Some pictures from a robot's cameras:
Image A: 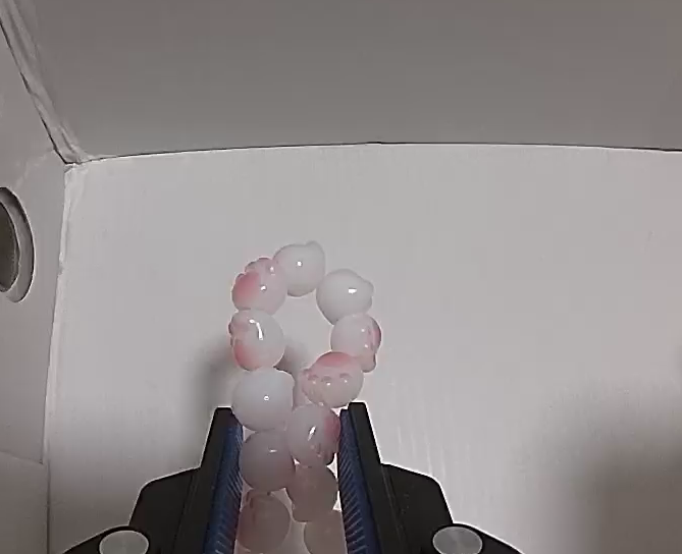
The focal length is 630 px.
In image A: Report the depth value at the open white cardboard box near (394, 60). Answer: around 199 millimetres
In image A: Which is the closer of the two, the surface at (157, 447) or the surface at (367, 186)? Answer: the surface at (157, 447)
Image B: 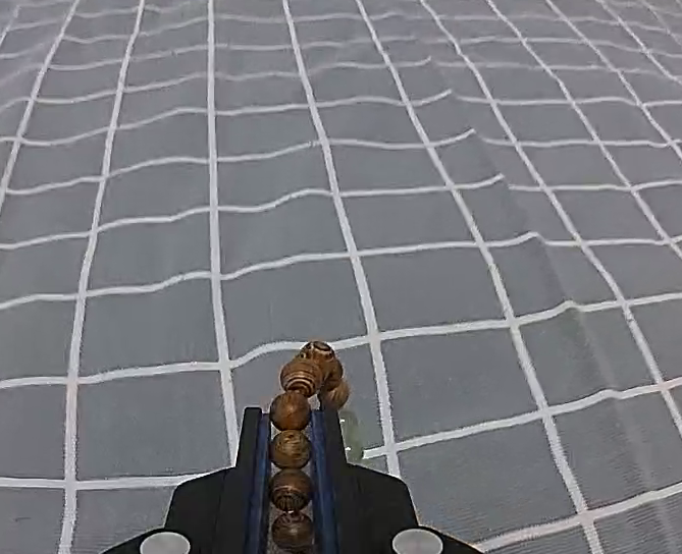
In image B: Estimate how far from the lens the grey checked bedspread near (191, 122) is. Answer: around 289 millimetres
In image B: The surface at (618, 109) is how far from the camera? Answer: around 325 millimetres
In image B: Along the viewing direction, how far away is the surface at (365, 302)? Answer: around 214 millimetres
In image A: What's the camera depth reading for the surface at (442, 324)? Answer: around 212 millimetres
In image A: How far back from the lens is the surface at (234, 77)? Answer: around 197 millimetres
